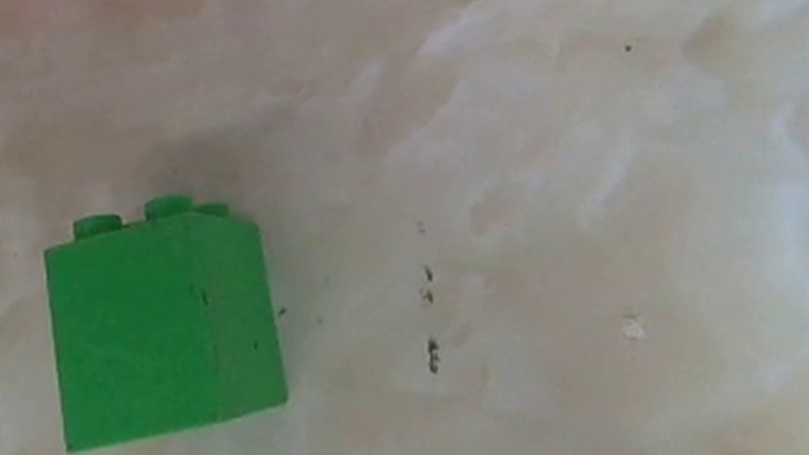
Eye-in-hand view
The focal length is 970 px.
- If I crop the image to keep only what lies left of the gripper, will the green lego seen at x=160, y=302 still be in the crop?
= yes
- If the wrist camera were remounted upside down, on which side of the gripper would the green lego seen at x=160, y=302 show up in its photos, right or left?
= right
